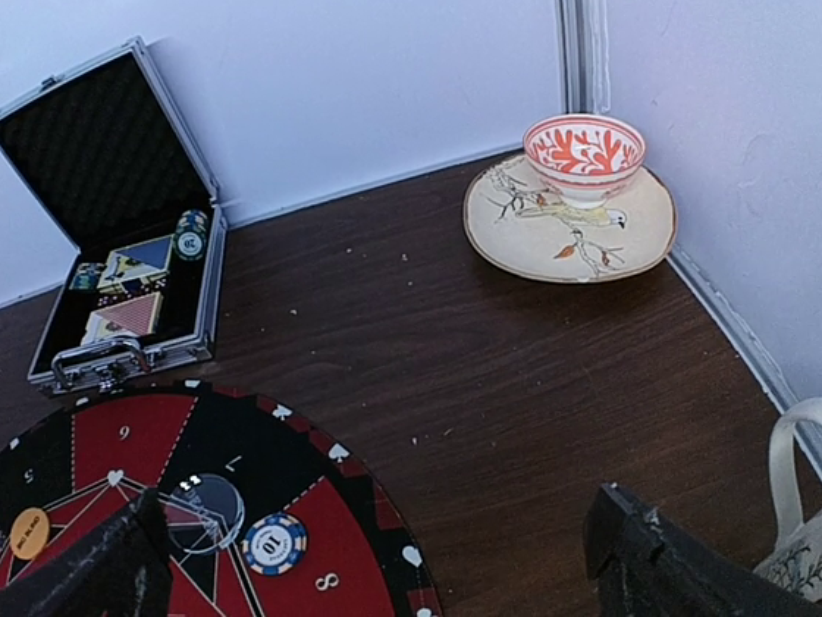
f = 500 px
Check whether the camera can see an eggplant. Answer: No.
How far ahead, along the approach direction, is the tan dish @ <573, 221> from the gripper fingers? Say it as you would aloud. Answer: Fourteen inches.
